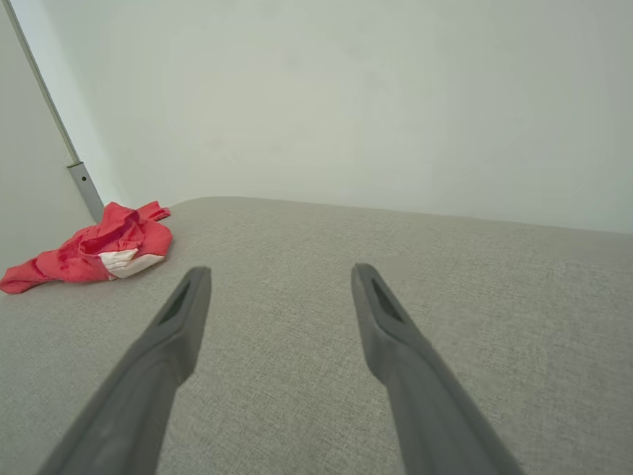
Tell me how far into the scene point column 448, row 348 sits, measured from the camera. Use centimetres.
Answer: About 21.3 cm
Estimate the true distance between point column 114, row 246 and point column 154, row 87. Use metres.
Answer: About 0.552 m
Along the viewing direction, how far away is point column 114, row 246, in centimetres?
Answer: About 37.1 cm
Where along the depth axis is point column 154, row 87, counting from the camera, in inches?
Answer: About 30.9 in
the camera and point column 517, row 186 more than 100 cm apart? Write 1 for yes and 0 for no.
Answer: 0
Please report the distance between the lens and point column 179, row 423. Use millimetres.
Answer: About 195 mm
